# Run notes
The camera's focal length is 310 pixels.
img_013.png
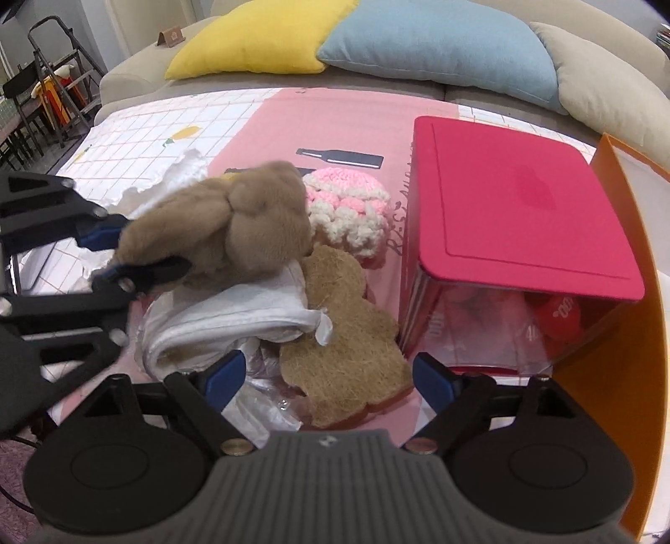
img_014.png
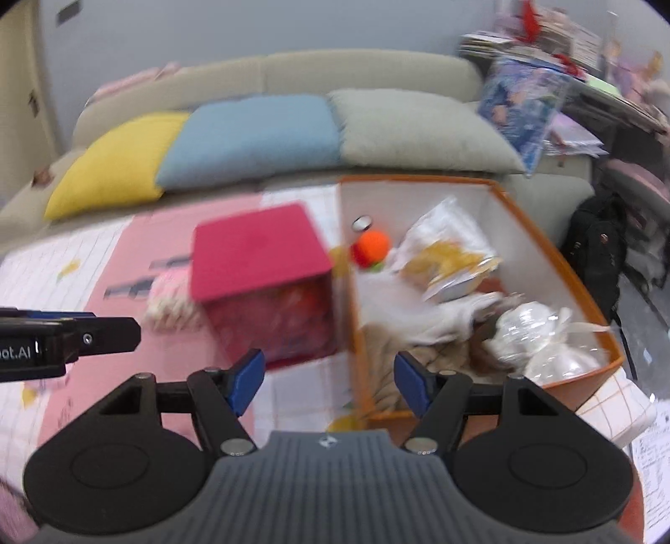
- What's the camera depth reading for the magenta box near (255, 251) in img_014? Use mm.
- It's about 262 mm away.
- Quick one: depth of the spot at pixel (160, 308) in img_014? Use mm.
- 330 mm from the camera.
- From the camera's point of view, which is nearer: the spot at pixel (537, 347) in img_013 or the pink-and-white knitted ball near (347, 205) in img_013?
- The spot at pixel (537, 347) in img_013 is in front.
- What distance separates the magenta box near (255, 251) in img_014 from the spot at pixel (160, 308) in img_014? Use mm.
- Approximately 162 mm.
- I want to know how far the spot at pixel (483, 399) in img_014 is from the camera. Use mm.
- Around 80 mm.
